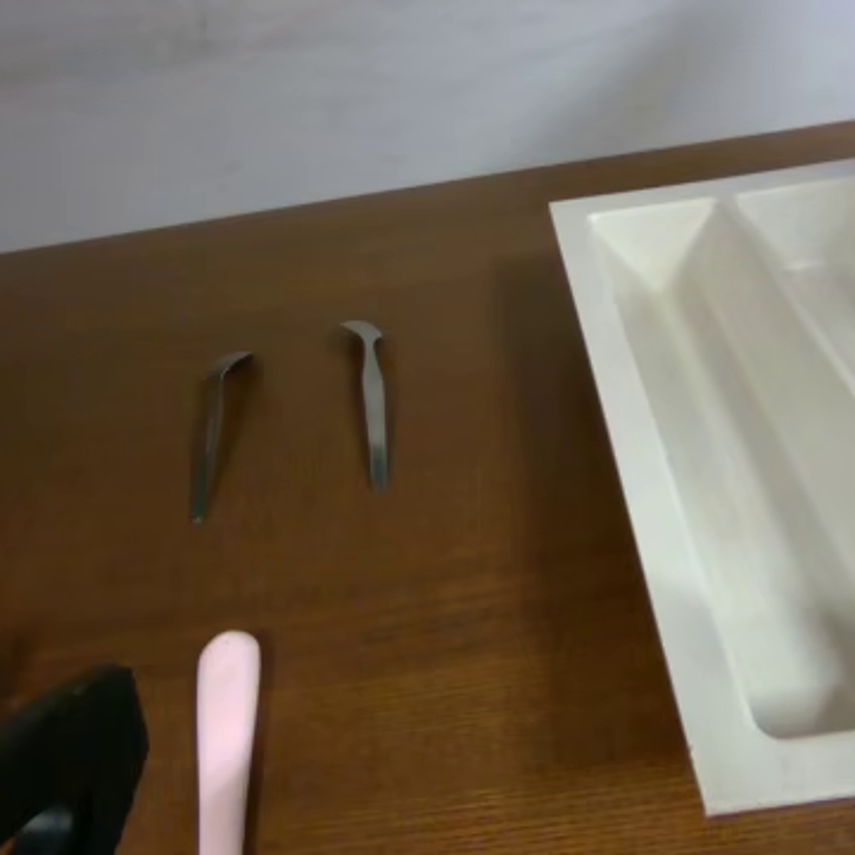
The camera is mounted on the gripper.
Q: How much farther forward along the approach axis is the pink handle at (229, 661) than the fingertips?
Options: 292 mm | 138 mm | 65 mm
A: 138 mm
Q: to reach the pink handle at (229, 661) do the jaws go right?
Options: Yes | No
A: No
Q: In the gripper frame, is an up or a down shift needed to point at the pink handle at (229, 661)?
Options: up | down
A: down
